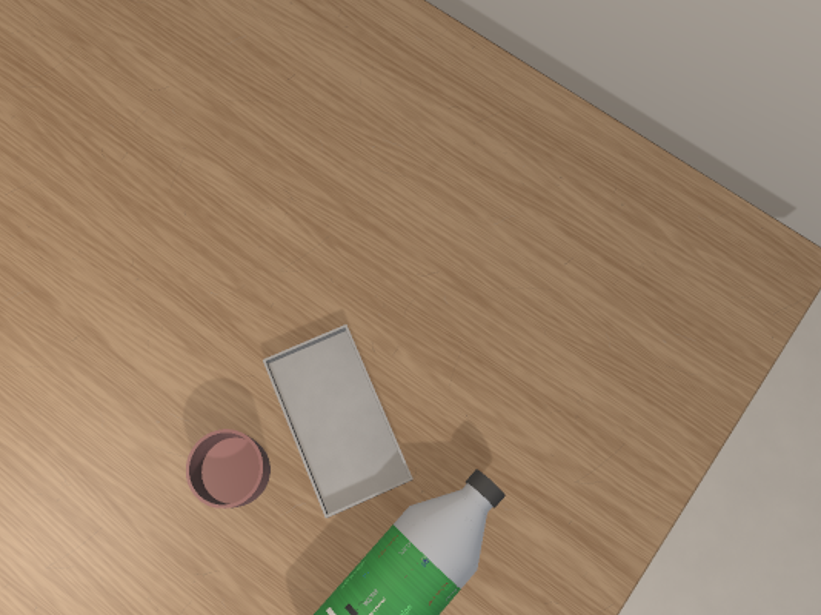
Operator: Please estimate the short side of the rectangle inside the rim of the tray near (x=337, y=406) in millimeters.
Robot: 72
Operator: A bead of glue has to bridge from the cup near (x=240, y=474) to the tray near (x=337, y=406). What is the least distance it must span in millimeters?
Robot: 26
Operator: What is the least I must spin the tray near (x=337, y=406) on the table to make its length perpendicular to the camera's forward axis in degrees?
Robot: 66
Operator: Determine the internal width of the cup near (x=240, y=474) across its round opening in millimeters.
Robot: 55
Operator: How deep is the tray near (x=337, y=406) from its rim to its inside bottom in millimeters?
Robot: 15
